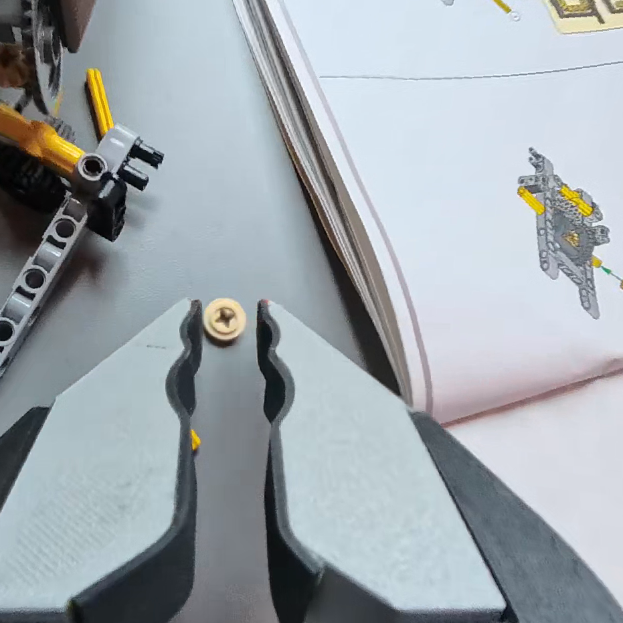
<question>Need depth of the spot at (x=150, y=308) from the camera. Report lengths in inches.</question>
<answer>Around 6.1in.</answer>
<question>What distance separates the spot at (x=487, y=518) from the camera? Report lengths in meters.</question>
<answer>Around 0.078m.</answer>
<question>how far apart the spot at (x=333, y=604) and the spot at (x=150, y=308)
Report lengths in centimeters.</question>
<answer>Around 10.9cm.</answer>
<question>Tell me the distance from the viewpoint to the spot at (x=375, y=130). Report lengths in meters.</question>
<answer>Around 0.193m.</answer>
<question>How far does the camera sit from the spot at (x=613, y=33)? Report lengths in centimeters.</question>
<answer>Around 26.3cm.</answer>
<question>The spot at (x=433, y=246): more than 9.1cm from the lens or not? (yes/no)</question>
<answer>Yes.</answer>
